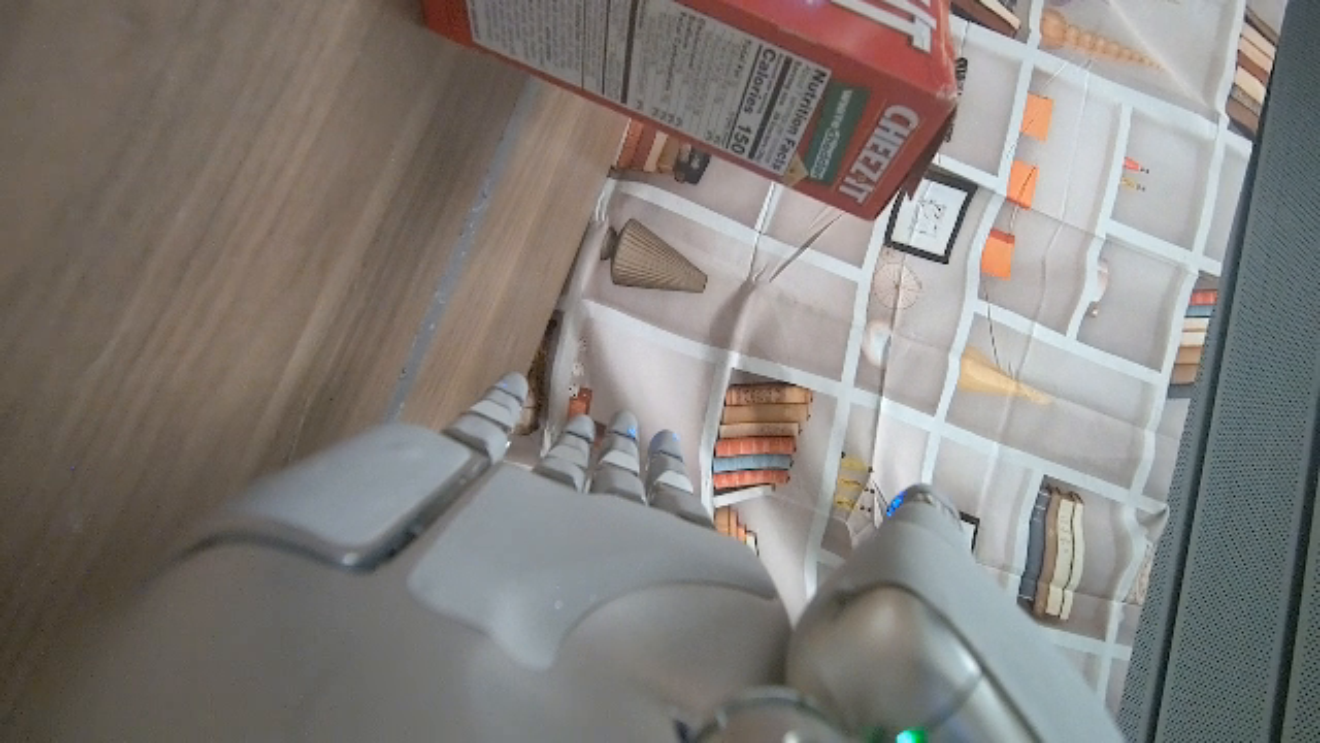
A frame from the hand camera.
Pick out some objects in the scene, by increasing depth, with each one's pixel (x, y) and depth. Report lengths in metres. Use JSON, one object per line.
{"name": "red Cheez-It box", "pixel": [844, 104], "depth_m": 0.153}
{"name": "bookshelf print fabric", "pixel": [809, 370], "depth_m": 0.569}

